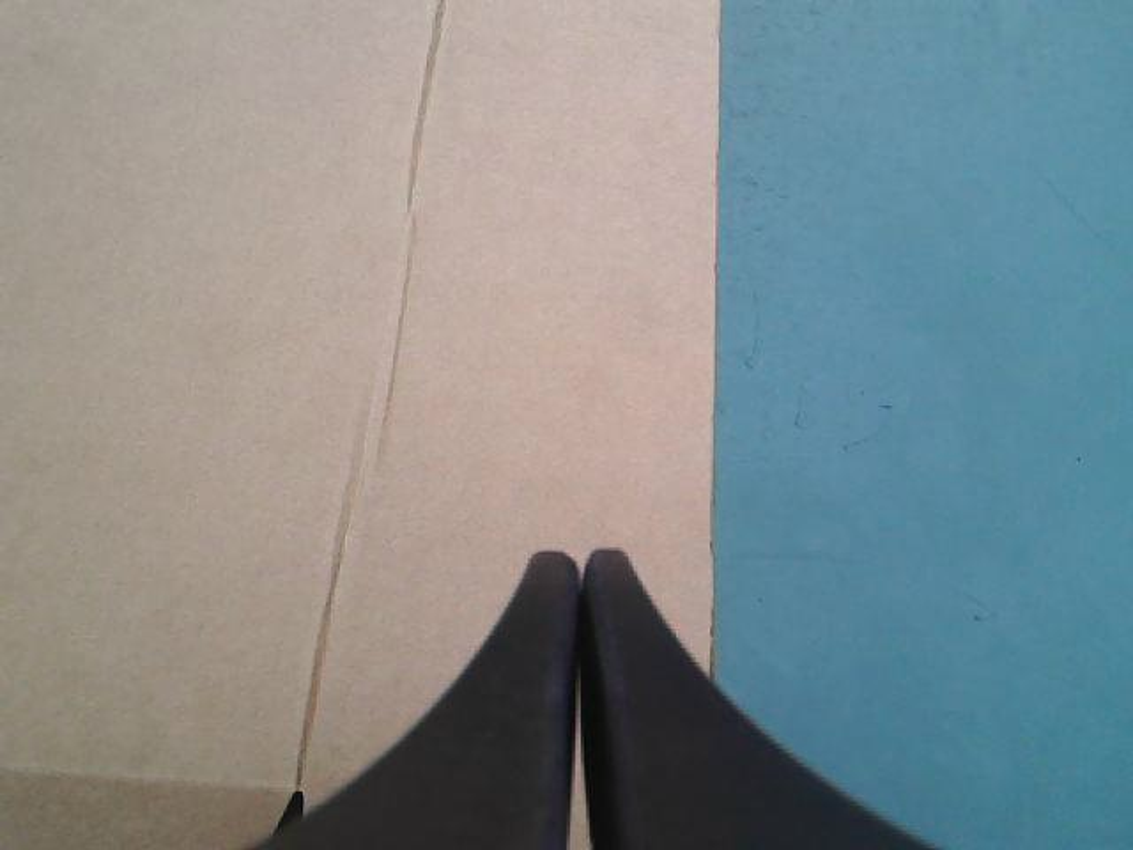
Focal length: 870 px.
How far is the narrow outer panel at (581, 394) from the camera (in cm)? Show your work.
Actual size ~ 9.5 cm
Edges: (395, 392), (712, 396)
Size in pixels = sqrt((712 - 395)**2 + (396 - 392)**2) = 317 px
Depth = focal length * actual size / size in pixels = 870 * 9.5 / 317 = 26.1 cm
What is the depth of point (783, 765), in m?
0.07
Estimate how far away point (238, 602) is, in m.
0.23
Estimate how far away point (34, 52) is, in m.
0.29
